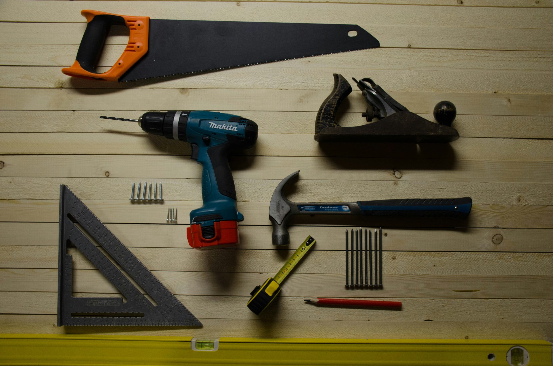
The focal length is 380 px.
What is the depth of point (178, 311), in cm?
64.7
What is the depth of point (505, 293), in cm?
66.2
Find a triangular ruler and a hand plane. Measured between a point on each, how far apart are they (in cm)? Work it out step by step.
Triangular ruler: pixel (113, 274), depth ≈ 65.0 cm
Hand plane: pixel (385, 117), depth ≈ 63.9 cm
Offset in the image plane ≈ 53.7 cm
Depth offset = 65.0 - 63.9 = 1.1 cm
Distance = sqrt(offset in the image plane^2 + depth offset^2) = sqrt(53.7^2 + 1.1^2) = 53.7 cm
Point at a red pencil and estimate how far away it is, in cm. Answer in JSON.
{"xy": [353, 302], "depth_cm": 64.7}
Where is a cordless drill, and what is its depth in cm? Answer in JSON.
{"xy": [214, 166], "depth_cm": 62.6}
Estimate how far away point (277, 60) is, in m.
0.701
